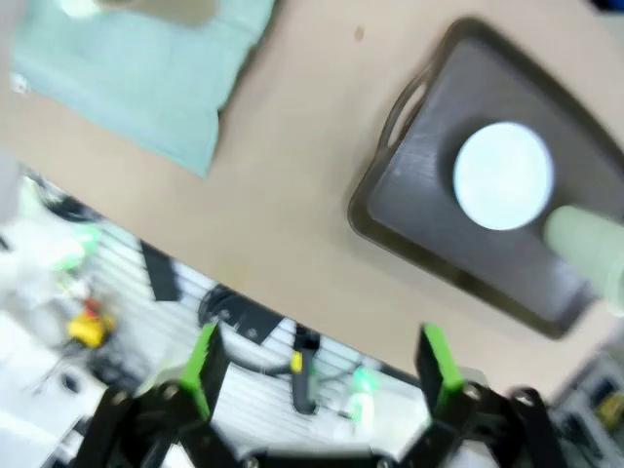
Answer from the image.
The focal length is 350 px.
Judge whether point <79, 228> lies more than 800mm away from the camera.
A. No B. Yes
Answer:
A
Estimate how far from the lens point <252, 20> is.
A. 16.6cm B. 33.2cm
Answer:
B
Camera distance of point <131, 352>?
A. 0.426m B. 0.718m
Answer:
B
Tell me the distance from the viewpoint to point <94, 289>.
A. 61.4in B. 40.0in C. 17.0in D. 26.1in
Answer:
D
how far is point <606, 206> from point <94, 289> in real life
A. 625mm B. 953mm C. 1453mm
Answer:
B
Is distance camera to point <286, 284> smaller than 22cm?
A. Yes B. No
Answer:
B
